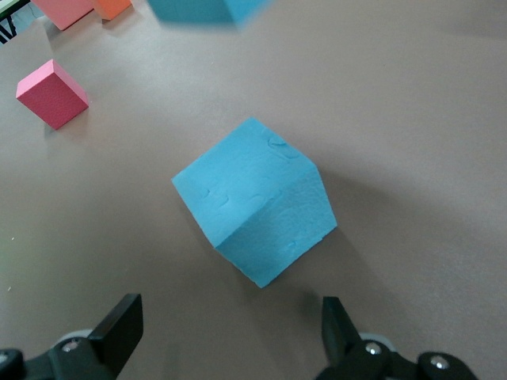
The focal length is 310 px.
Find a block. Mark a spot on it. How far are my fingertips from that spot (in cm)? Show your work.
Where the fingertips would meet: at (235, 302), depth ≈ 16.4 cm
Block: at (254, 194), depth ≈ 14.6 cm
Ahead = object depth - fingertip depth = 14.6 - 16.4 = -1.8 cm
Right of the fingertips ≈ 1.0 cm
Down from the fingertips ≈ -5.8 cm
Total distance = sqrt(ahead^2 + right^2 + down^2) = sqrt((-1.8)^2 + 1.0^2 + (-5.8)^2) = 6.2 cm
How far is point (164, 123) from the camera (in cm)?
32.4
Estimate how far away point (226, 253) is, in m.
0.14
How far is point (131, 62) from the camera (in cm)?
45.4
